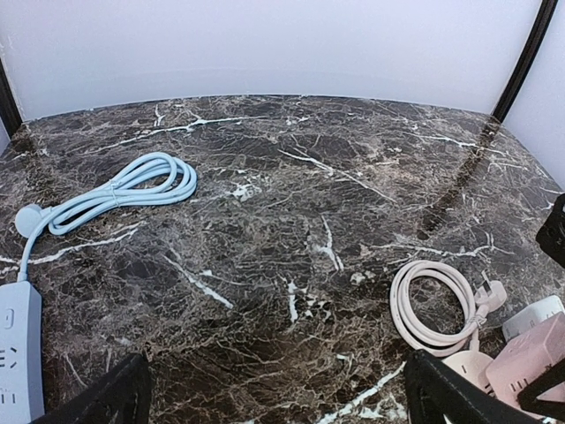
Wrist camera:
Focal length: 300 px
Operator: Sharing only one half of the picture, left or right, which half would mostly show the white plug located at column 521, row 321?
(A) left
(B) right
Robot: (B)
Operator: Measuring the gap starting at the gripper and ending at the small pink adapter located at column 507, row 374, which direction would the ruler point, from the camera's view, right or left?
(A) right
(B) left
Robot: (A)
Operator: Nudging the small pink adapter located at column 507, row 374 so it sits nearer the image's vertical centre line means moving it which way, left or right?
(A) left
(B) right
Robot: (A)
